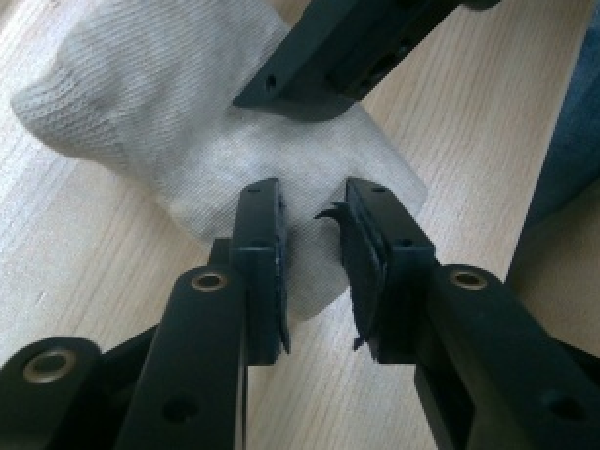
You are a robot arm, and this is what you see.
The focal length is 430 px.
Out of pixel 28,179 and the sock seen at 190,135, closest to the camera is the sock seen at 190,135.
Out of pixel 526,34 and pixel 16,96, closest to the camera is pixel 16,96.
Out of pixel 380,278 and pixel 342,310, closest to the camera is pixel 380,278.
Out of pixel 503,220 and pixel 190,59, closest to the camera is pixel 190,59.
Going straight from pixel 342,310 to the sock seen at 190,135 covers 3 inches.
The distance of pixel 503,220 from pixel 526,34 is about 3 inches.
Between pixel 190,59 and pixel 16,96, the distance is 1 inch.
